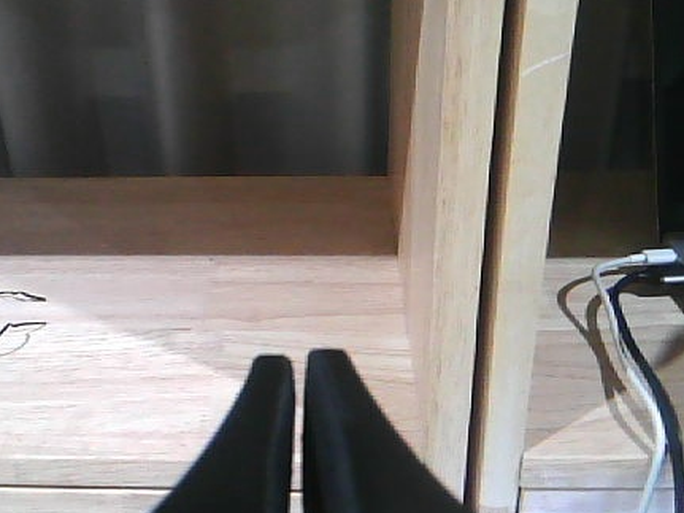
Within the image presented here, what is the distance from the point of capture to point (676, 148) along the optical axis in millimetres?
479

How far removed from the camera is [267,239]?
50.4 cm

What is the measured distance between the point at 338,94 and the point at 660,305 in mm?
315

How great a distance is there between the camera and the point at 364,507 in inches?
2.89

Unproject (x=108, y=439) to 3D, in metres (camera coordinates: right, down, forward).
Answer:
(-0.102, 0.080, 0.344)

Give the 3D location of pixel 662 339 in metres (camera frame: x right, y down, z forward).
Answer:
(0.162, 0.041, 0.413)

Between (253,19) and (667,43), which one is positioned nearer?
(667,43)

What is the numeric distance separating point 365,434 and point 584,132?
0.598 metres

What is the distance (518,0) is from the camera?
0.252 metres

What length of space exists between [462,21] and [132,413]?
22.6cm

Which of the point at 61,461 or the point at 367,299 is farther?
the point at 367,299

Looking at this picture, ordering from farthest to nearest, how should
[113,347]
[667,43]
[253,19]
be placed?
[253,19] → [667,43] → [113,347]

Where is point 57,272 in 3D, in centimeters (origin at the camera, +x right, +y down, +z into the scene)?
(-17.1, 1.0, 46.6)

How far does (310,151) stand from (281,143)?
0.084 ft

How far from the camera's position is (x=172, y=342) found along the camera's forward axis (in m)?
0.405

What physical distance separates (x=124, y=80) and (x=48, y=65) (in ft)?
0.204

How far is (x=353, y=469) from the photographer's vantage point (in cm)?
8.0

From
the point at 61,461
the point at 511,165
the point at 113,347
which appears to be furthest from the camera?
the point at 113,347

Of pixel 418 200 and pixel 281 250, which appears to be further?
pixel 281 250

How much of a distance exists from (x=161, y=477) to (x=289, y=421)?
0.264 m

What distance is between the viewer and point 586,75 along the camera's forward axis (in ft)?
2.028

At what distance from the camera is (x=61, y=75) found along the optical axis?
633mm

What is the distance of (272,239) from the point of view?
50.3 centimetres
